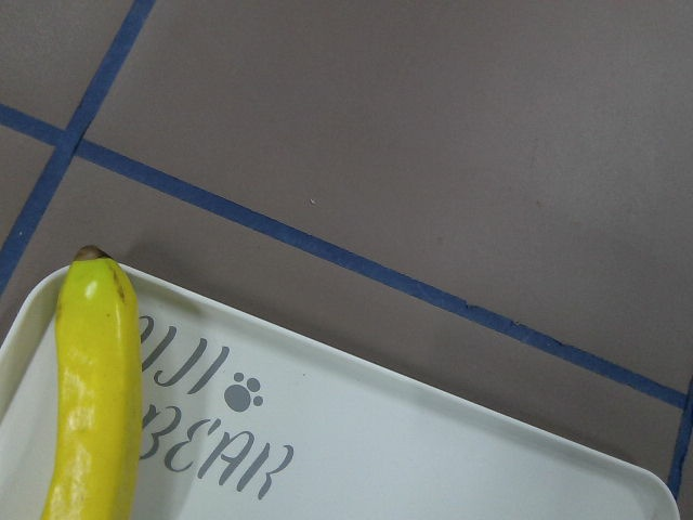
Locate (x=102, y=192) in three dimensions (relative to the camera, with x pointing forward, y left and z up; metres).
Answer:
(0.261, 0.127, 0.037)

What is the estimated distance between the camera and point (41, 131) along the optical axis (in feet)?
0.848

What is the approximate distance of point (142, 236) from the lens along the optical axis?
262 millimetres

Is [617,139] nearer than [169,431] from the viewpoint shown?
No

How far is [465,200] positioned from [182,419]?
0.200 m

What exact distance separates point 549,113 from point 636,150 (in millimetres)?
67

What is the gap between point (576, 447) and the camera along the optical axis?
0.290 m

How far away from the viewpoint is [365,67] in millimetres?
303

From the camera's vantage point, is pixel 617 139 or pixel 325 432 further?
pixel 617 139

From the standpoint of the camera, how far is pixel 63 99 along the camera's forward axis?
0.861 ft

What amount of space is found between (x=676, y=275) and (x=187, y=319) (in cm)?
30.9

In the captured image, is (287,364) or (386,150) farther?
(386,150)

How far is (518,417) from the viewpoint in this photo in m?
0.294

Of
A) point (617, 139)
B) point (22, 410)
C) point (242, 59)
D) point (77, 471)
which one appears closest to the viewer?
point (77, 471)

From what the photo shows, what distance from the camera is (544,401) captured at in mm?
300

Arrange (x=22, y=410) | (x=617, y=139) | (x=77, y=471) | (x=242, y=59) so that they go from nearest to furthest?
(x=77, y=471)
(x=22, y=410)
(x=242, y=59)
(x=617, y=139)

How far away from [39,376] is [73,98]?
0.469 feet

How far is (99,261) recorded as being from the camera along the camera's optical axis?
0.224 m

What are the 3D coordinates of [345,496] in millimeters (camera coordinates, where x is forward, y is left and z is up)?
(265, 1, -123)

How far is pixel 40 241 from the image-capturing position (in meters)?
0.251

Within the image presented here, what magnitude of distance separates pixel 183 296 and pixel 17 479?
112 mm

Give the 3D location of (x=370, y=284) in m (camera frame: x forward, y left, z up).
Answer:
(0.286, -0.014, -0.012)

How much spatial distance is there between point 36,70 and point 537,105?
0.292m
